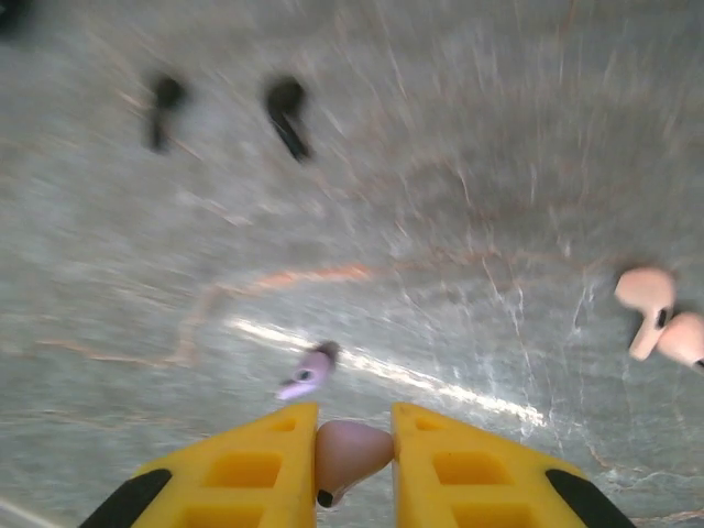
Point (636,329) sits 15.4 cm from the camera.
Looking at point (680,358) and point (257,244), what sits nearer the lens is point (680,358).
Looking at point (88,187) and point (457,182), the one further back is point (88,187).
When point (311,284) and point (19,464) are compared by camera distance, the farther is point (19,464).
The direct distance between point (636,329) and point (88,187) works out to 24.4 cm.
